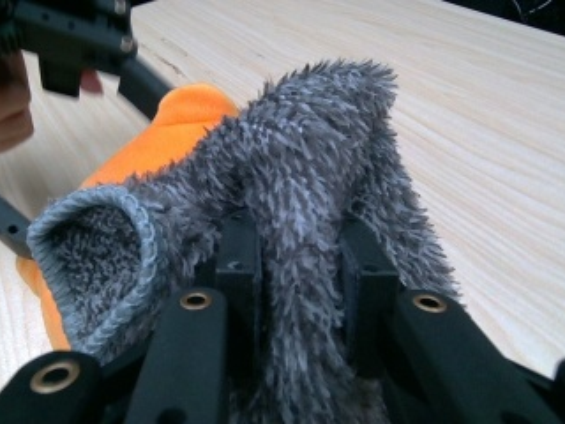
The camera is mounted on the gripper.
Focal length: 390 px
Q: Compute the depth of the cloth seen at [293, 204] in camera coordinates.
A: Around 84 millimetres.
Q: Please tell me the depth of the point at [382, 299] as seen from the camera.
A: Around 73 millimetres.
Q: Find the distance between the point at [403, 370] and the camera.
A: Around 64 millimetres.
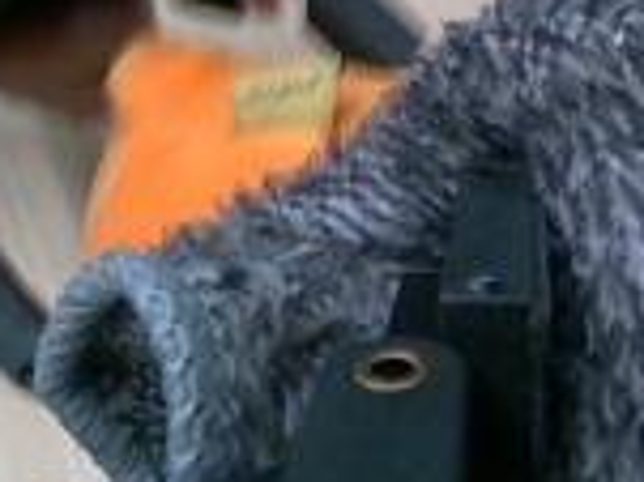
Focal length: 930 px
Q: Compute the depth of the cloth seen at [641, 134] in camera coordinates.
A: Around 83 millimetres.
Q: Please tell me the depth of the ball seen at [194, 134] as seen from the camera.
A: Around 143 millimetres.
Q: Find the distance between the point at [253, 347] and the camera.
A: Around 91 millimetres.
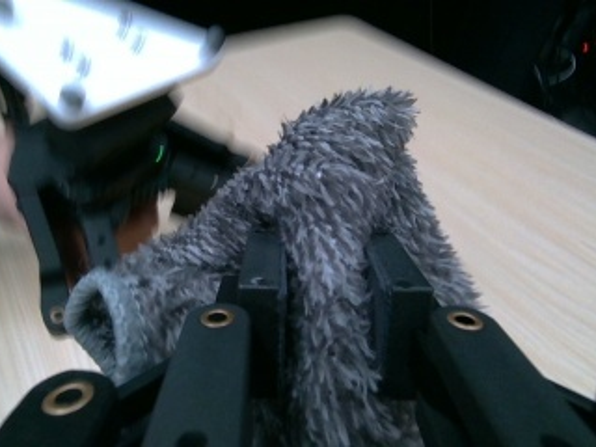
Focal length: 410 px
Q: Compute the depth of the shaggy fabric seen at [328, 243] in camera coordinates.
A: Around 85 millimetres.
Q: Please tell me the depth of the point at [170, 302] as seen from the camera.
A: Around 85 millimetres.
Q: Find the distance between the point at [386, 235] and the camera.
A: Around 93 millimetres.
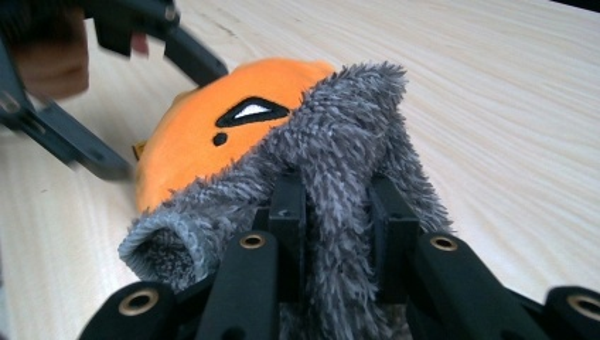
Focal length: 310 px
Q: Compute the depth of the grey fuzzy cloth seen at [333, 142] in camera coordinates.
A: Around 87 millimetres.
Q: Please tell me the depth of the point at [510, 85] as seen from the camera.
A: Around 277 millimetres.
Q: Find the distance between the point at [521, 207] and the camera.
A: Around 195 millimetres.
